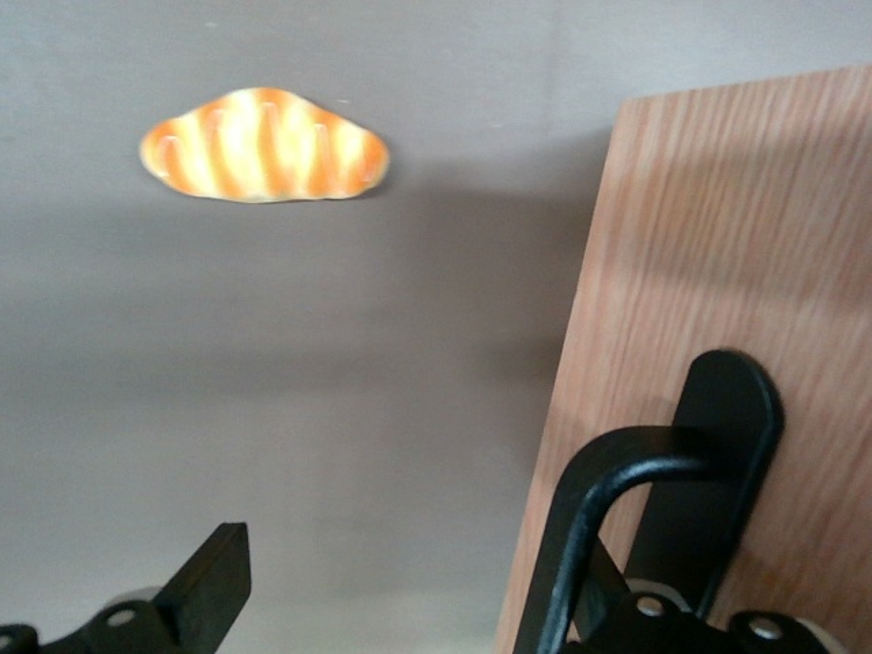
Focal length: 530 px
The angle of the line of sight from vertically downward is 21 deg.
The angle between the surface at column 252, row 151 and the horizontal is 2 deg.
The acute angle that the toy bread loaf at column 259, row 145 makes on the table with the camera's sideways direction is 1 deg.
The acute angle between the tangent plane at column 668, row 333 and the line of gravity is 5 deg.
